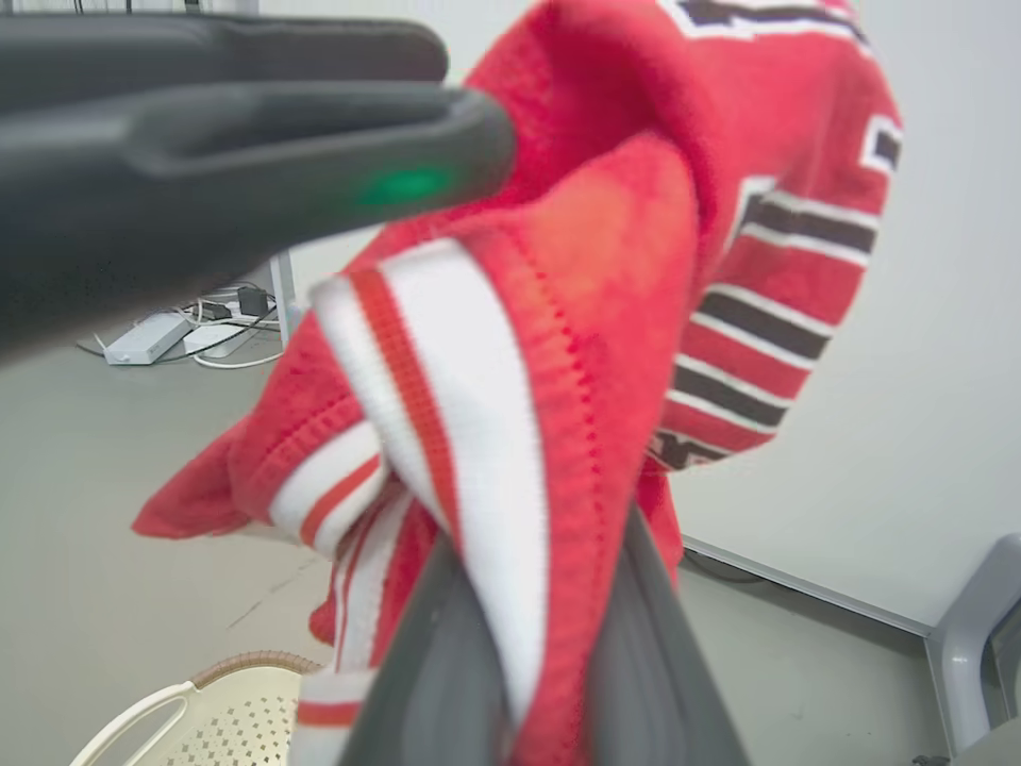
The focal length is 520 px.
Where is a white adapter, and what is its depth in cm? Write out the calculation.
Position in the image: (144, 342)
Edges: (115, 364), (182, 317)
Size in pixels = √((182 − 115)² + (364 − 317)²) = 82 px
True size ≈ 16.0 cm
Depth = focal length × true size / size in pixels = 520 × 16.0 / 82 = 101.5 cm
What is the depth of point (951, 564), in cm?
54.1
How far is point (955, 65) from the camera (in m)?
0.372
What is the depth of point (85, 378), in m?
0.981
